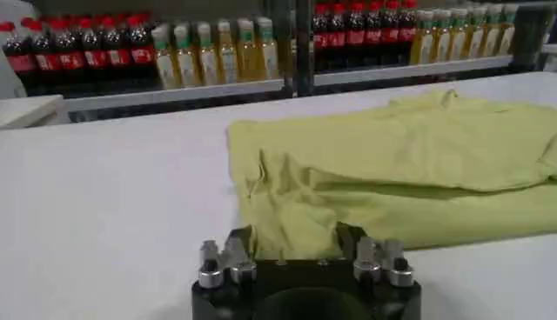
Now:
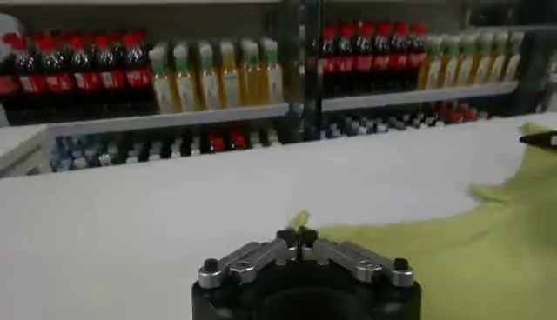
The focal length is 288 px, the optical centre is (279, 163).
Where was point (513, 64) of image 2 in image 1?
[507, 37]
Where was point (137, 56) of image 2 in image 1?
[141, 35]
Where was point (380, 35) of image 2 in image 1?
[372, 10]
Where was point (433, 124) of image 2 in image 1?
hidden
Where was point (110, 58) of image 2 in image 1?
[116, 38]
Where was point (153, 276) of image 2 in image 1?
[142, 180]
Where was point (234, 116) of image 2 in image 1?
[232, 90]
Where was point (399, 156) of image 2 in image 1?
[367, 107]
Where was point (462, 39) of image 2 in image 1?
[454, 13]
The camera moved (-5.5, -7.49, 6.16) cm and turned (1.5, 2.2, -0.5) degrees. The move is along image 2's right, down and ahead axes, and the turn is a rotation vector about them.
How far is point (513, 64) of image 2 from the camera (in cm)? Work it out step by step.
Same point in image 1: (507, 37)
Lens distortion: small
Corrected for the turn = (507, 37) rotated by (-1.5, -2.2, 0.5) degrees = (488, 51)
Shift in x = 488 − 513 = -25 px
Pixels from centre = 488 − 279 = 209 px
Depth = (focal length × move right − pixels from centre × move ahead) / shift = (288 × (-5.5) − 209 × 6.16) / (-25) = (-1584 − 1287.44) / (-25) = -2871.44 / (-25) = 114.9 cm
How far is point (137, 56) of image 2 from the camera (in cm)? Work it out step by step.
Same point in image 1: (141, 35)
Lens distortion: small
Corrected for the turn = (141, 35) rotated by (-1.5, -2.2, 0.5) degrees = (130, 40)
Shift in y = 40 − 56 = -16 px
Pixels from centre = 40 − 163 = -123 px
Depth = (focal length × move down − pixels from centre × move ahead) / shift = (288 × (-7.49) − (-123) × 6.16) / (-16) = (-2157.12 − (-757.68)) / (-16) = -1399.44 / (-16) = 87.5 cm
